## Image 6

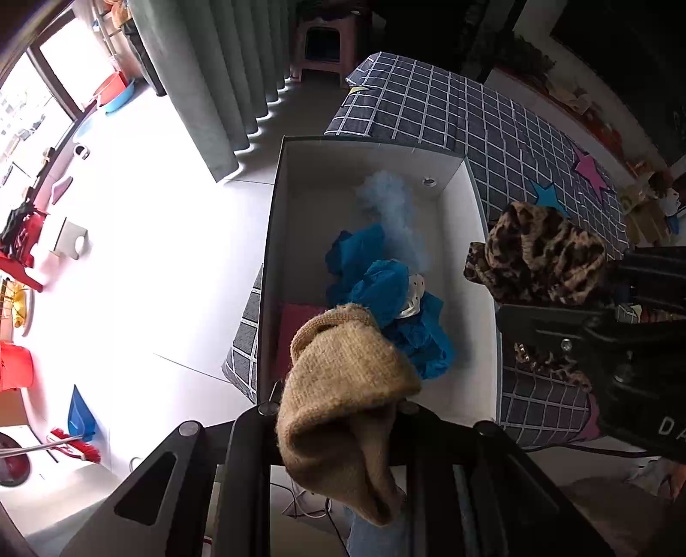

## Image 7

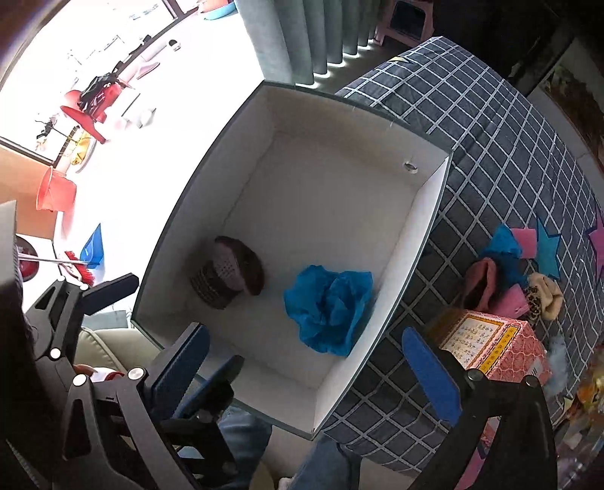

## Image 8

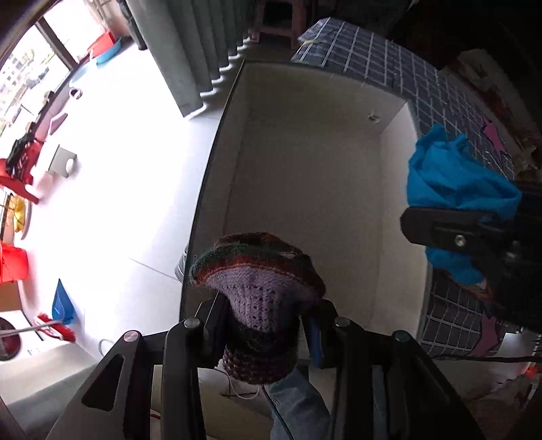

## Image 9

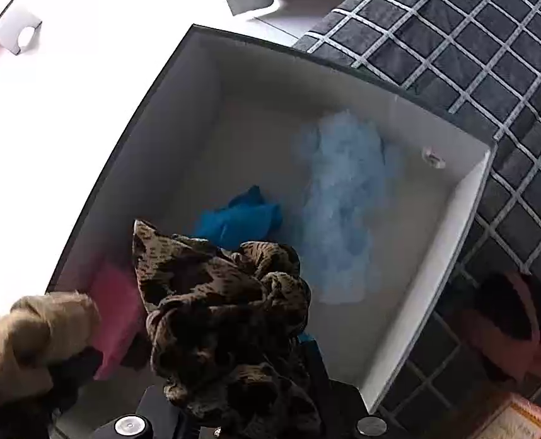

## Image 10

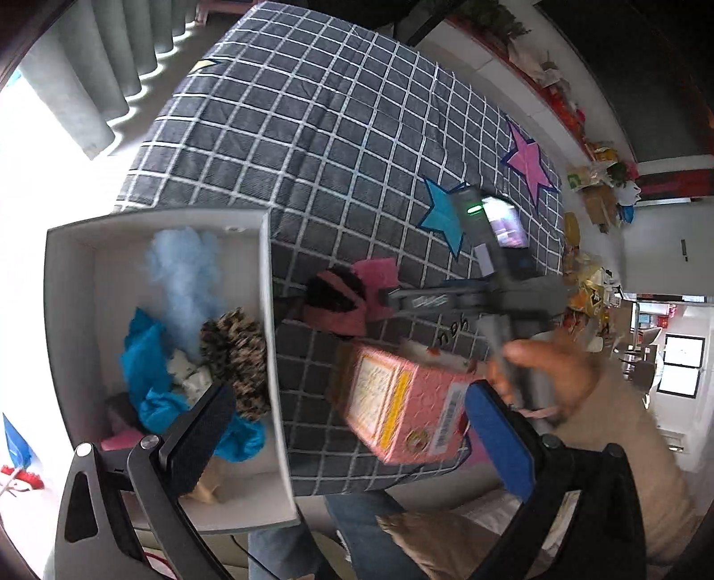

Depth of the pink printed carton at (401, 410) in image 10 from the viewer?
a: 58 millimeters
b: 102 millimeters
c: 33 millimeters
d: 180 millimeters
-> d
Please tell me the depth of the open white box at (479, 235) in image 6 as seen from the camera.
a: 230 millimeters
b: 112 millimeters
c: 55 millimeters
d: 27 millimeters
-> a
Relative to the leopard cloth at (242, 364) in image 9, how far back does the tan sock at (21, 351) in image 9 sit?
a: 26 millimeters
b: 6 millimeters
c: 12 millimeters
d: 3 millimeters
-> a
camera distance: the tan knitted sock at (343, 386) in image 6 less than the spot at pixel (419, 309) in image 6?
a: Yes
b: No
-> a
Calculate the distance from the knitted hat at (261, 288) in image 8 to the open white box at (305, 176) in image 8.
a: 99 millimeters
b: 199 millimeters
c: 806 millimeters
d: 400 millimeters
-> b
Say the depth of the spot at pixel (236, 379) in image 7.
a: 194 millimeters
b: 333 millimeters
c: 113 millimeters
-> a
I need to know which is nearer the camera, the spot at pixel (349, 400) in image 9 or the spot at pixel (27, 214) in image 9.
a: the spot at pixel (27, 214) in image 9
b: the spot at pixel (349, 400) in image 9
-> b
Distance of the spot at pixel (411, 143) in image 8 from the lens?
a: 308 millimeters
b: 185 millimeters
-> b
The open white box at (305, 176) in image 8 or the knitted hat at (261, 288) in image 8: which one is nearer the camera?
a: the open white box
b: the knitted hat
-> b
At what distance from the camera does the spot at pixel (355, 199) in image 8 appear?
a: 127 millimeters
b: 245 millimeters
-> b
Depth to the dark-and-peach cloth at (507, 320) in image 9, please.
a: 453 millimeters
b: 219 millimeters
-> b
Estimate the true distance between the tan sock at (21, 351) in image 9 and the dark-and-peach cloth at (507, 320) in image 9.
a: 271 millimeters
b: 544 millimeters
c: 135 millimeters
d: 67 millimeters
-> a
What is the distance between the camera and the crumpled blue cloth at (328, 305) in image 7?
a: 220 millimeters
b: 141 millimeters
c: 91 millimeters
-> a
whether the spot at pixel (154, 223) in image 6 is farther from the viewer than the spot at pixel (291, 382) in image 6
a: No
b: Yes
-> b
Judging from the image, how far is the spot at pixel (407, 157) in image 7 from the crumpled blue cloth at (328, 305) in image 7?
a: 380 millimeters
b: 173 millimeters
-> b
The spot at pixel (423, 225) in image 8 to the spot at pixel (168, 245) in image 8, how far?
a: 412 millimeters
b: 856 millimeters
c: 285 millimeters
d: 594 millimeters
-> b
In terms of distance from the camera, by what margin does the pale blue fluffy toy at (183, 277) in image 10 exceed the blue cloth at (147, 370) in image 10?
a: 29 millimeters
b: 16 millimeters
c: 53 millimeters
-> a
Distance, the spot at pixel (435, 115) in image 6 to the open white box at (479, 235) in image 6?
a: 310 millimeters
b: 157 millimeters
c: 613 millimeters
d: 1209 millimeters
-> a
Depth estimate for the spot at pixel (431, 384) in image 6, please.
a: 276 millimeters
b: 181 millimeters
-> a
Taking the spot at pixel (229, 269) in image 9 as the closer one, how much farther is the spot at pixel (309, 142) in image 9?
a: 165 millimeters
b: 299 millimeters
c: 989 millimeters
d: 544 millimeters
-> a
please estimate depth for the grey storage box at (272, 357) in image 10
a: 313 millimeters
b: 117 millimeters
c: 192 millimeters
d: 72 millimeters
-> c
